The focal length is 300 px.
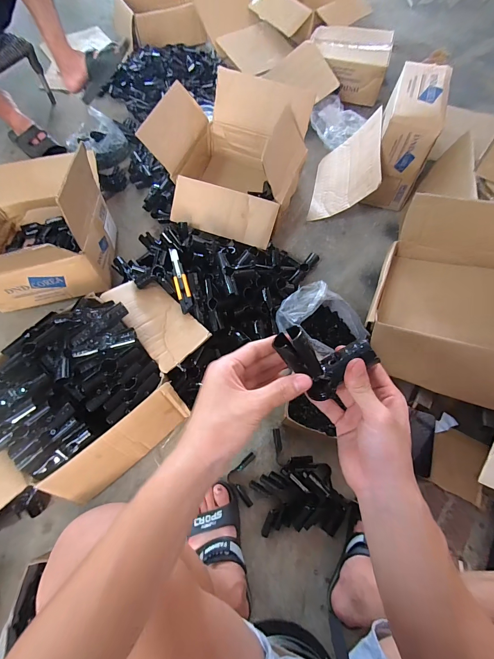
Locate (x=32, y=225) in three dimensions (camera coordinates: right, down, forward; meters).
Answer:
(-0.682, -0.332, 0.966)

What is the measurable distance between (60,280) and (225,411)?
2.356 feet

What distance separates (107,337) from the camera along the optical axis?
0.644m

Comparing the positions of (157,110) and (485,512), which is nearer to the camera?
(485,512)

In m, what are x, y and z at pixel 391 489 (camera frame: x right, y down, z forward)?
(0.131, 0.145, 0.275)

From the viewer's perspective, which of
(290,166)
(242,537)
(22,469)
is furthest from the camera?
(290,166)

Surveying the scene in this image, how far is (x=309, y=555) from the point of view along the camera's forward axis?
2.094 feet

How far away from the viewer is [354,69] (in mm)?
1224

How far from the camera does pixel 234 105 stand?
37.69 inches

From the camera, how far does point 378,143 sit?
89.8 cm

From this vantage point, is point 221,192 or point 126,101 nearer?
point 221,192

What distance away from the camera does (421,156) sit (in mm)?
874

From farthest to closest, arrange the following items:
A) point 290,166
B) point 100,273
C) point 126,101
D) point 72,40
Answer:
point 72,40 > point 126,101 > point 290,166 > point 100,273

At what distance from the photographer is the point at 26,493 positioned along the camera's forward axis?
25.85 inches

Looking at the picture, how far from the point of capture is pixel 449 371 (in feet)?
2.239

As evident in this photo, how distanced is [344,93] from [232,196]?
87.3 cm

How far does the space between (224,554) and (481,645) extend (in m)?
0.426

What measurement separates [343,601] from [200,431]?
55.1 centimetres

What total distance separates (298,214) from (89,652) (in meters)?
1.070

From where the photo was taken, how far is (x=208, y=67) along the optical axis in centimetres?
132.0

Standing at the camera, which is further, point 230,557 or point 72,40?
point 72,40

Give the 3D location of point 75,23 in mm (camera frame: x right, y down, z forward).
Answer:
(-921, -1648, 1633)

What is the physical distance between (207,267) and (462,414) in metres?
0.745
